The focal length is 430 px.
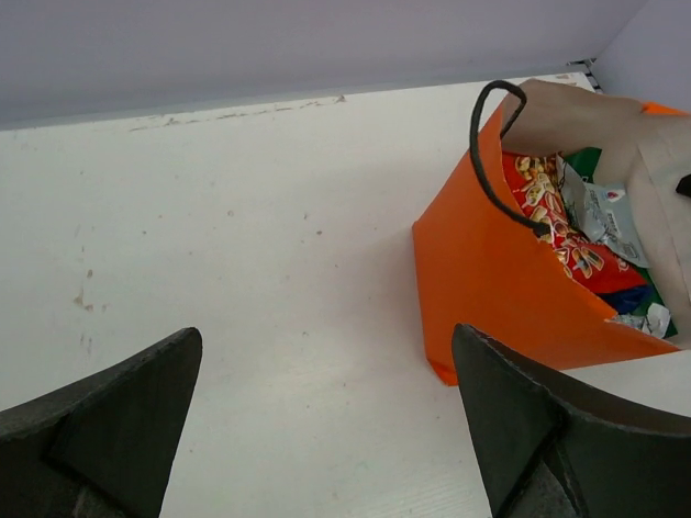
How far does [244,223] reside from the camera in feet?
1.678

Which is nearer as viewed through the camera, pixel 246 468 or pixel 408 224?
pixel 246 468

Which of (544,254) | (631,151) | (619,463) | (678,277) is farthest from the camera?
(631,151)

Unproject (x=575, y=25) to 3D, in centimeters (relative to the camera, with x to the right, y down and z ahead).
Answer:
(36.4, -37.0, 66.9)

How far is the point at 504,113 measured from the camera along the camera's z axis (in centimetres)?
30.8

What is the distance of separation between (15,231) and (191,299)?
204 mm

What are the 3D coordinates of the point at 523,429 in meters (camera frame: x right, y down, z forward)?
(0.038, 0.037, 0.091)

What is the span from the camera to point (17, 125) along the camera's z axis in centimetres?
52.0

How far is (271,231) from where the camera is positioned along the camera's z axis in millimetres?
513

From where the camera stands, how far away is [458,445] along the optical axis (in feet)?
1.483

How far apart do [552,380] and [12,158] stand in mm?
605

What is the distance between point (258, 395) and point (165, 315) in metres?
0.131

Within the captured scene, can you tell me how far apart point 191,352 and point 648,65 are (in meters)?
0.850

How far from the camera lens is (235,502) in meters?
0.398

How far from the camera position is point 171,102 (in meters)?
0.562

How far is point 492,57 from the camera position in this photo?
0.683 meters

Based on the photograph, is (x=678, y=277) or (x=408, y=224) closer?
(x=678, y=277)

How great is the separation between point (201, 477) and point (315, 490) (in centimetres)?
10.9

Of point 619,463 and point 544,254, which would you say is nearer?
point 619,463

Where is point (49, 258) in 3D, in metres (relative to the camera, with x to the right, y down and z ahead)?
(-0.316, -0.001, 0.457)

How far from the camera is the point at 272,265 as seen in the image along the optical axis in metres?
0.497

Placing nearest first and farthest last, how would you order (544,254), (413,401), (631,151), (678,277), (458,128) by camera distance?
(544,254) → (678,277) → (631,151) → (413,401) → (458,128)

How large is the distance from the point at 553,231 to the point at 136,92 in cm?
51.5
